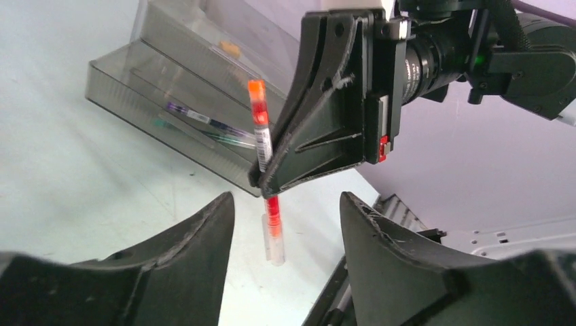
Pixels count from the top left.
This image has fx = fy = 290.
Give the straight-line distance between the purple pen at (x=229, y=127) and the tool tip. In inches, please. 11.7
